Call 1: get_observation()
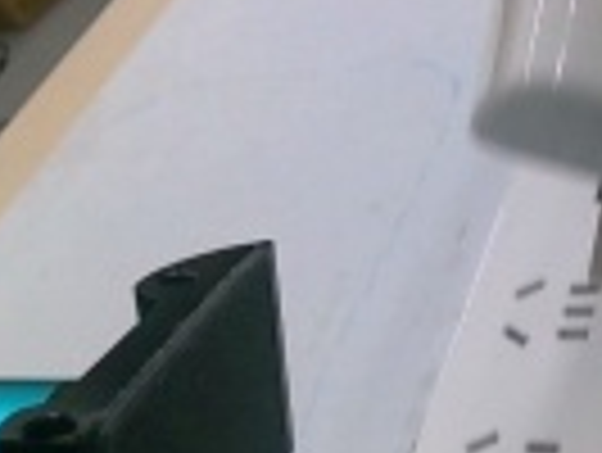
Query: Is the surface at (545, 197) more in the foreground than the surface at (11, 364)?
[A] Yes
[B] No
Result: A
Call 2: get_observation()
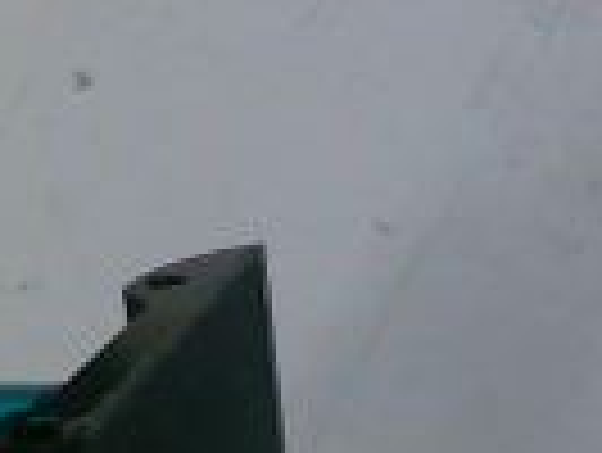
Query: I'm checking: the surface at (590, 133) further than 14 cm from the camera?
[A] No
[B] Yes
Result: B
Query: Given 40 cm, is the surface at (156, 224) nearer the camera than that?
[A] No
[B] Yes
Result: B
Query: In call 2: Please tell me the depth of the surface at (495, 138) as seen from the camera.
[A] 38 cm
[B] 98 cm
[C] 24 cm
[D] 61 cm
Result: C
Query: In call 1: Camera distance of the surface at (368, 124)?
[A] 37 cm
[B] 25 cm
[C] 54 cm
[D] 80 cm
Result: A
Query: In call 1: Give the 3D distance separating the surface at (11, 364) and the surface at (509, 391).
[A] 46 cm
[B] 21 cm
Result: B
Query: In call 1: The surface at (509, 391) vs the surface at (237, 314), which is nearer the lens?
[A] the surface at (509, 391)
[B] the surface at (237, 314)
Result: B
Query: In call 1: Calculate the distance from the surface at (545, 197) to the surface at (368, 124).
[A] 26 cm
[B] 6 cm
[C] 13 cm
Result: C
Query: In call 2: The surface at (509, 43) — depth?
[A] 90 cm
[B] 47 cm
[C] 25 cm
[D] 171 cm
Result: C
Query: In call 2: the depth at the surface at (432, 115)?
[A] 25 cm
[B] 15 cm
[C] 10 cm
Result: A
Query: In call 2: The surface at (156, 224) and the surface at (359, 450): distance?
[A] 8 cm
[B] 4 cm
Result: A
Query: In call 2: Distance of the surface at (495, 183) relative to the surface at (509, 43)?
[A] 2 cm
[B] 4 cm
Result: B
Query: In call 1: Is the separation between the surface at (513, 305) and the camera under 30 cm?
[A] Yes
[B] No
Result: A
